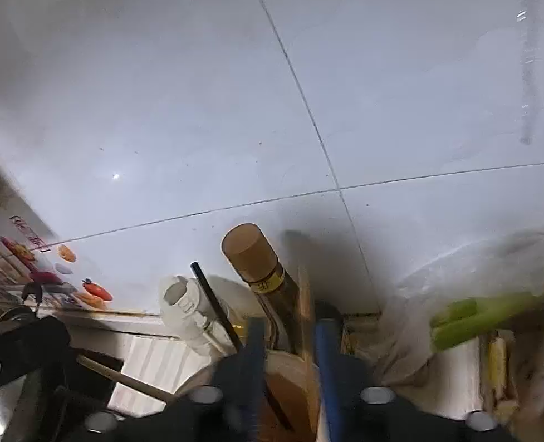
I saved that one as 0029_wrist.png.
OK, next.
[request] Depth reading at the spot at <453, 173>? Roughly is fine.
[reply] Approximately 22 cm.
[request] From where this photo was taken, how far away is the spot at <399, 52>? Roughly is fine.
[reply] Approximately 17 cm.
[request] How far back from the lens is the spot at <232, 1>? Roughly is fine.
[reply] Approximately 17 cm.
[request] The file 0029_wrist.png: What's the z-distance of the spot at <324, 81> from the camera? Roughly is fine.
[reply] Approximately 20 cm.
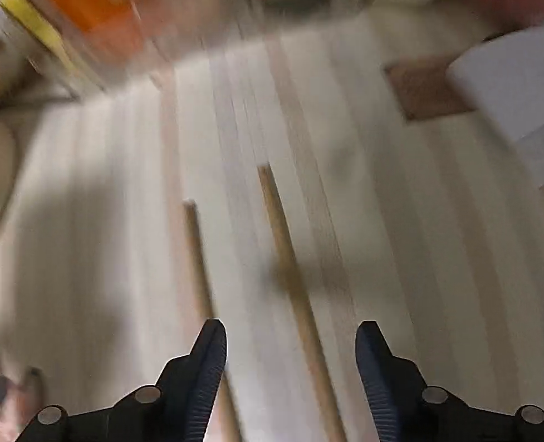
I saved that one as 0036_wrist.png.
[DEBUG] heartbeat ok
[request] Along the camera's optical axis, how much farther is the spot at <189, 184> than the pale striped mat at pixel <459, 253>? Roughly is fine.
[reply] Approximately 4 cm.
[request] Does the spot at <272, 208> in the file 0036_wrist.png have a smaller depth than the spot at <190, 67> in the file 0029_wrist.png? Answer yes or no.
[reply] Yes.
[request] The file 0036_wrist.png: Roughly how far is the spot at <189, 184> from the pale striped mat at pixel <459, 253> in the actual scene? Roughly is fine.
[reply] Approximately 15 cm.
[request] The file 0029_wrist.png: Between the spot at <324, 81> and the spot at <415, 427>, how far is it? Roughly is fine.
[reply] Approximately 19 cm.
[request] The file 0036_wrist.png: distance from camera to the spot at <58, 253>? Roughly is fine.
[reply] Approximately 20 cm.
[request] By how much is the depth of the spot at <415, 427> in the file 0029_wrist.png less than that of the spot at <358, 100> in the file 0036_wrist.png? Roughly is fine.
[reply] 12 cm.
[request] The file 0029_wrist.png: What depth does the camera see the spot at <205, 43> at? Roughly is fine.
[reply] Approximately 19 cm.
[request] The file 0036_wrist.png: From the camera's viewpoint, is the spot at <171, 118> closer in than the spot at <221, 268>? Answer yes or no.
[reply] No.
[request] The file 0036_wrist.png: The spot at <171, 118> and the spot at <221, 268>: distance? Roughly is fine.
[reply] Approximately 11 cm.
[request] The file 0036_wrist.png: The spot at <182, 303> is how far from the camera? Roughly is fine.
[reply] Approximately 17 cm.
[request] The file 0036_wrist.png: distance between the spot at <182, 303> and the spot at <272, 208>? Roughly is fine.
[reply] Approximately 7 cm.
